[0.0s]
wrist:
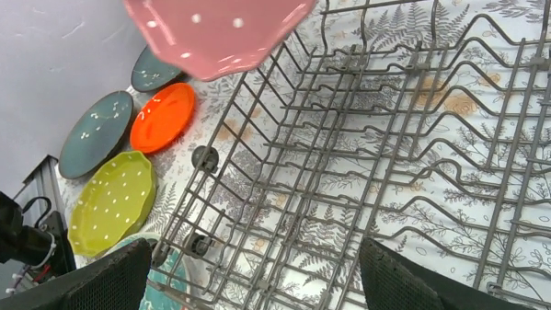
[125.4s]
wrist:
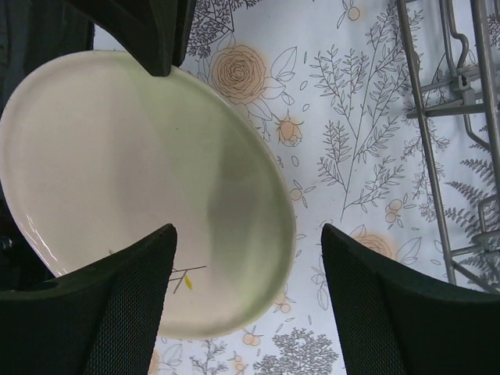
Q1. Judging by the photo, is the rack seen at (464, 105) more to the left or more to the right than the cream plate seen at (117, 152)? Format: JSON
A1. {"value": "right"}

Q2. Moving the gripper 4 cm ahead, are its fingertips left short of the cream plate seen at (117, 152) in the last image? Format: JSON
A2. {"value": true}

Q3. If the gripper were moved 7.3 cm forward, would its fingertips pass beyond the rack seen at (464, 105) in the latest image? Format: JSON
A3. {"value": false}

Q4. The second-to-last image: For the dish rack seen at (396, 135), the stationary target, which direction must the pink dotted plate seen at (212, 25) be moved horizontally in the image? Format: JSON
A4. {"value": "right"}

